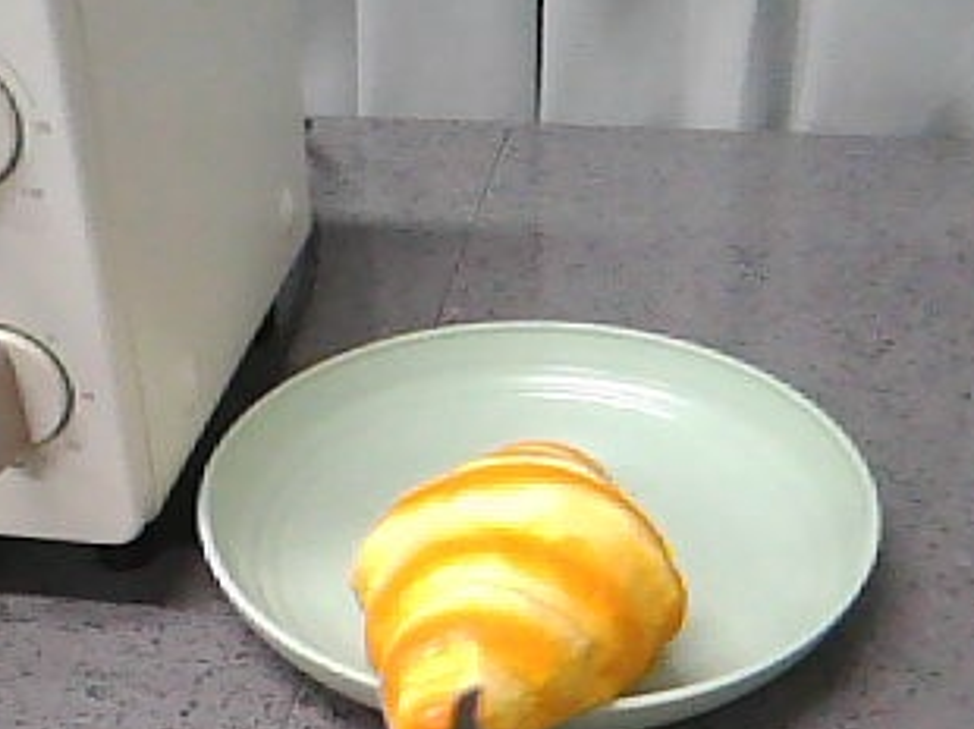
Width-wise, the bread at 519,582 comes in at 3in.
